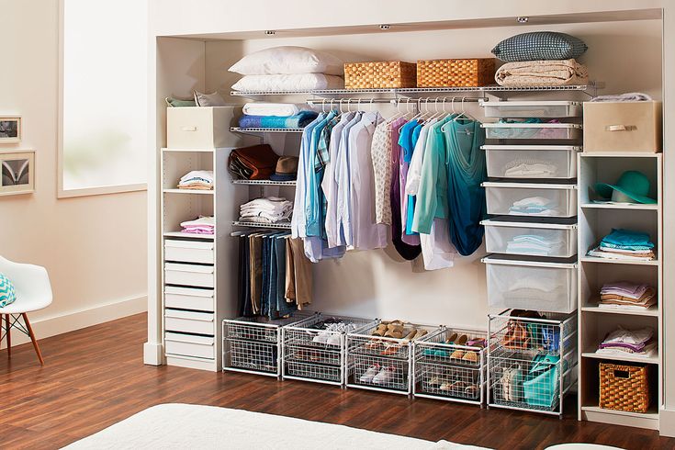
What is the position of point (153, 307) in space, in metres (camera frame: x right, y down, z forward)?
(-1.13, 0.51, 5.41)

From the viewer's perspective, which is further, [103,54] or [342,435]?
[103,54]

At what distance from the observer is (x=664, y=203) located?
13.3 ft

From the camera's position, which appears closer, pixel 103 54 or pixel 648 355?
pixel 648 355

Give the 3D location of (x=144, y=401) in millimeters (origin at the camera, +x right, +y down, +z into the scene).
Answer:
(-1016, 932, 4621)

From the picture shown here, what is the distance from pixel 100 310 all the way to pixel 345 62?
275 cm

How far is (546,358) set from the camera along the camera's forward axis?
443cm

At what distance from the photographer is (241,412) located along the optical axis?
2.88m

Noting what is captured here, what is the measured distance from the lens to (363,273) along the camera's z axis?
17.5 feet

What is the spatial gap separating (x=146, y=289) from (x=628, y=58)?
4.30m

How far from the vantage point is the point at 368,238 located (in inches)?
191

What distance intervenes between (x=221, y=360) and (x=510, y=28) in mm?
2546

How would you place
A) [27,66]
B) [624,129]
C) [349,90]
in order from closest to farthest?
1. [624,129]
2. [349,90]
3. [27,66]

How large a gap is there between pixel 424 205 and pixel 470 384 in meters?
0.99

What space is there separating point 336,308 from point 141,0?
10.5 feet

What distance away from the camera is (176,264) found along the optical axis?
17.4ft

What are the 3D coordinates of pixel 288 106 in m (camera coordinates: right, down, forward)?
(-0.28, -0.69, 5.07)

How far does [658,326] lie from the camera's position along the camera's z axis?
4344 millimetres

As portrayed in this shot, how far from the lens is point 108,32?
6.74m

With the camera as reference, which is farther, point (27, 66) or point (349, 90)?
point (27, 66)

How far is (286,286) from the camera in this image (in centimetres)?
514

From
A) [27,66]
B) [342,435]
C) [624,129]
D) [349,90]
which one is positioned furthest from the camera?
[27,66]

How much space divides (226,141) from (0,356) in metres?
1.98
